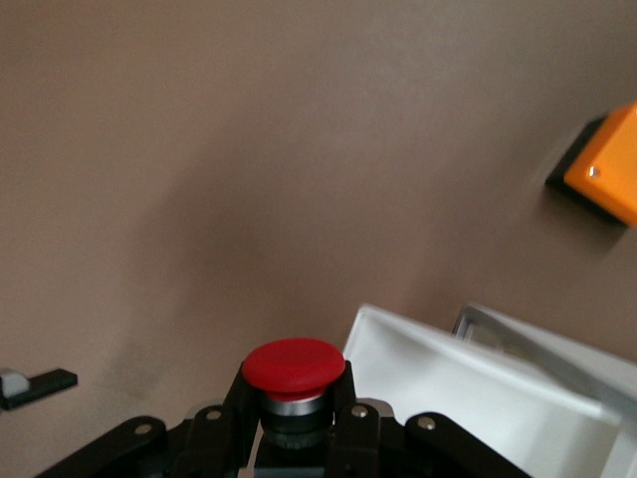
Can you tell me whether the button near column 295, row 366 or the orange cube near column 607, row 171 is closer to the camera?
Answer:
The button
What distance separates the surface at column 530, row 139 from the camera?
Answer:
~0.363 m
What's the depth of the surface at column 291, row 148 in this frame?
Answer:
~0.379 m
Guess how far the surface at column 490, row 104 is from the lens.
Answer:
~0.363 m
From this vantage point, how far off is the surface at column 60, row 228?
Answer:
~0.401 m
